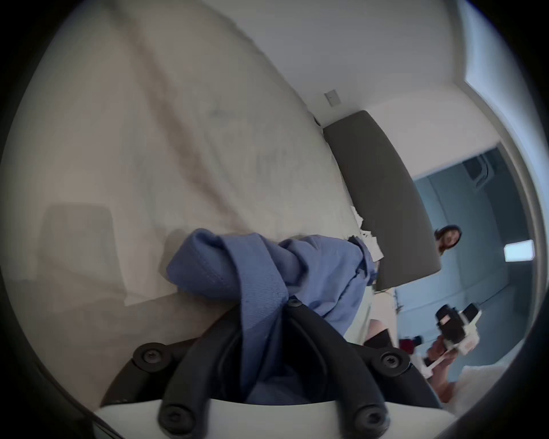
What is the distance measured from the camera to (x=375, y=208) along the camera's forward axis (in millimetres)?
998

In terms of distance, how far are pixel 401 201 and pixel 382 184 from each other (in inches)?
7.47

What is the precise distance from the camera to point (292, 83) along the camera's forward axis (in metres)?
0.961

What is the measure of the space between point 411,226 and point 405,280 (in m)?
0.352

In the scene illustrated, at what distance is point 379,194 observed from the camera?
991 mm

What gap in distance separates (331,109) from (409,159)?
31.87 inches

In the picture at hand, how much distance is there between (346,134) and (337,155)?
23.7 centimetres

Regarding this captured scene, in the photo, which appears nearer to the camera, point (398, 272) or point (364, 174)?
point (398, 272)

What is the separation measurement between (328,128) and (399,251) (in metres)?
1.234

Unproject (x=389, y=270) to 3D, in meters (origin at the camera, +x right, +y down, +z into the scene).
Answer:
(0.738, 0.323, 0.857)

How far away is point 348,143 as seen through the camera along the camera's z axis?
121.0 centimetres

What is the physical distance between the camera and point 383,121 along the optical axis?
108.3 centimetres

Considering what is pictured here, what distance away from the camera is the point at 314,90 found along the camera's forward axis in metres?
1.032

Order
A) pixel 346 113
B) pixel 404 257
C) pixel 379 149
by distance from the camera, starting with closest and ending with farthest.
pixel 404 257, pixel 379 149, pixel 346 113

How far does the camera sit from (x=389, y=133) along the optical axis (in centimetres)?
104.3

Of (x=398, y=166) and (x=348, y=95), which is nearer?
(x=398, y=166)

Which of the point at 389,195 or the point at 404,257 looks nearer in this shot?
the point at 404,257

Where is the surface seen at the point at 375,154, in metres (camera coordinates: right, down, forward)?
(0.783, -0.513, 1.052)

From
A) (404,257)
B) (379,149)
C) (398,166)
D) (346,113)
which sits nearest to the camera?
(404,257)

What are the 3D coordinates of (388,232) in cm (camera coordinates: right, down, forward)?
(75.3, 7.8, 91.3)

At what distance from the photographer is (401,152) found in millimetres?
972

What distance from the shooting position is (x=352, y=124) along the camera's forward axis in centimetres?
121.0

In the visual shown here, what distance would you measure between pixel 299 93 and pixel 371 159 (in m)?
0.782
